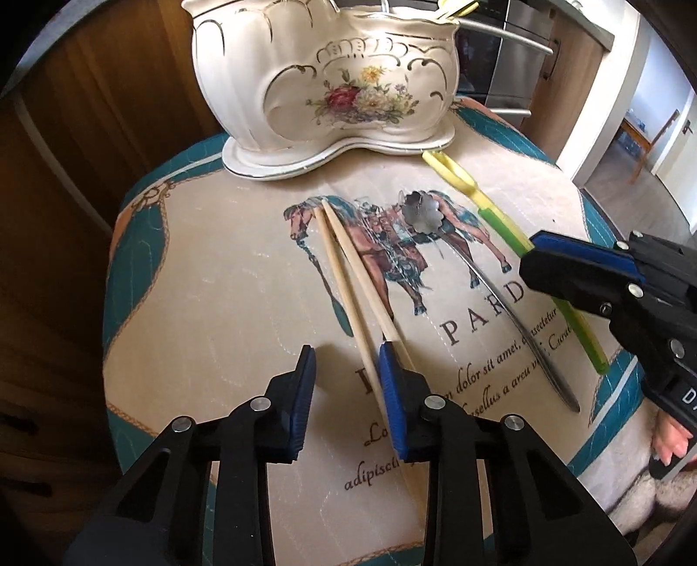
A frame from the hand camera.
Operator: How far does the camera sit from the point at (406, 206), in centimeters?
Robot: It's about 16.1 cm away.
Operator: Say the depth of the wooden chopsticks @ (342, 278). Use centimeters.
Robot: Approximately 14.6 cm.
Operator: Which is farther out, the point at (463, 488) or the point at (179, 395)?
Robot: Farther: the point at (179, 395)
